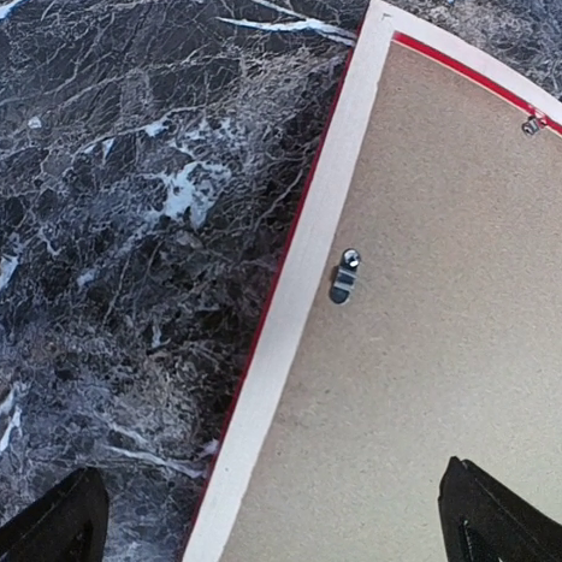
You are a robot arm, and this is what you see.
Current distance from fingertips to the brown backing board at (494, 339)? ~13.8 cm
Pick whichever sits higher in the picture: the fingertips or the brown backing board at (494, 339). the brown backing board at (494, 339)
